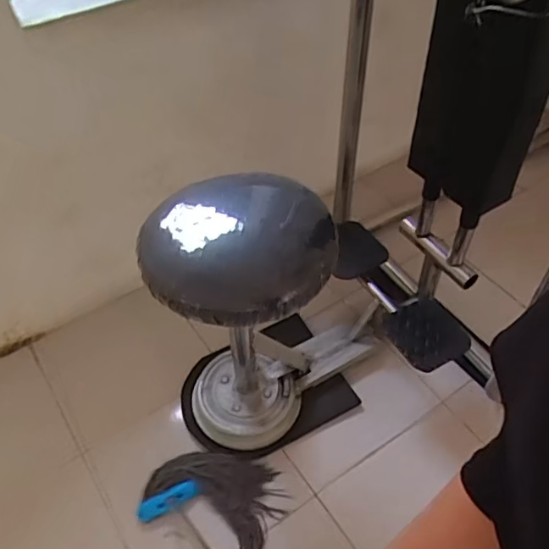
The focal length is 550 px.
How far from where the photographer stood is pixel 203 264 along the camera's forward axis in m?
0.895

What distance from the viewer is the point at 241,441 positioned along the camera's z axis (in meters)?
1.285

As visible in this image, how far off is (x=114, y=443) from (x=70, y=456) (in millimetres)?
133

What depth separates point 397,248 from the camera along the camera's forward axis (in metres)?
1.655

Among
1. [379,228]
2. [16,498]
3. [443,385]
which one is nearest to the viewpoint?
[16,498]

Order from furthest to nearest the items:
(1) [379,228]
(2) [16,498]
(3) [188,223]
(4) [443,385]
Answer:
(1) [379,228]
(4) [443,385]
(2) [16,498]
(3) [188,223]

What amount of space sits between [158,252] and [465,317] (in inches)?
39.13

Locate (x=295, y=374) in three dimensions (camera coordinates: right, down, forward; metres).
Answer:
(0.050, 0.244, 1.336)

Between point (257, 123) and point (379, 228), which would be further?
point (379, 228)

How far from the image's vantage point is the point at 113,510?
3.872 ft

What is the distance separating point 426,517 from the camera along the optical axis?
1.318 feet

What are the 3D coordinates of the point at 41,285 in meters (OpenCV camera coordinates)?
(-0.619, 0.030, 1.459)

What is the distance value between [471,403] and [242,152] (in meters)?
0.898

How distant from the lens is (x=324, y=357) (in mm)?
1370

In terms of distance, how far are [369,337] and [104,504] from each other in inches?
28.64

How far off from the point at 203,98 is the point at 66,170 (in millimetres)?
405

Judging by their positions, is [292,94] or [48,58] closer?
[48,58]

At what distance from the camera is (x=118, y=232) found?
1.672m

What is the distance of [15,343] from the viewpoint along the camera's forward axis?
1.515 meters

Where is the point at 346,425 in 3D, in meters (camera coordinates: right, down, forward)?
(0.175, 0.365, 1.330)

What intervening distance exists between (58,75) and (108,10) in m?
0.188

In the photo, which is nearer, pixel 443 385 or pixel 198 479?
pixel 198 479

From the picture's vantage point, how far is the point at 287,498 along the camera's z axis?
1228mm
